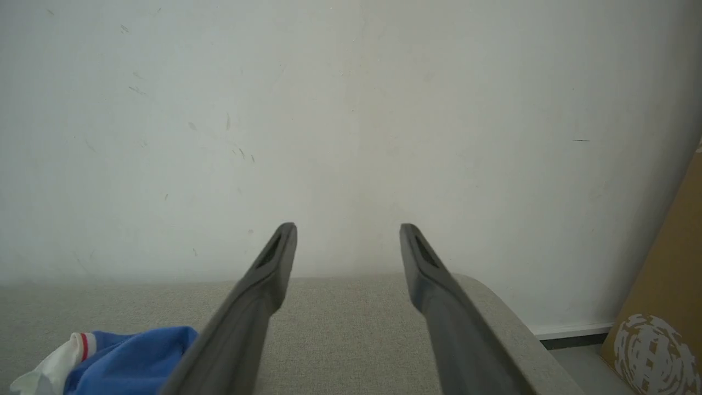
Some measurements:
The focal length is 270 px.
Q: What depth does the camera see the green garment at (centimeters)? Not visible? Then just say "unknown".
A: unknown
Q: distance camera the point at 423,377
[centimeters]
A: The point at 423,377 lies at roughly 28.8 centimetres from the camera.
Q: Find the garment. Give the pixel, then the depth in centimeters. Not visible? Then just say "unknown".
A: 126,356, 20.3 centimetres
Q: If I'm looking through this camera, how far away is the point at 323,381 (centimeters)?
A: Looking through the camera, the point at 323,381 is about 28.2 centimetres away.
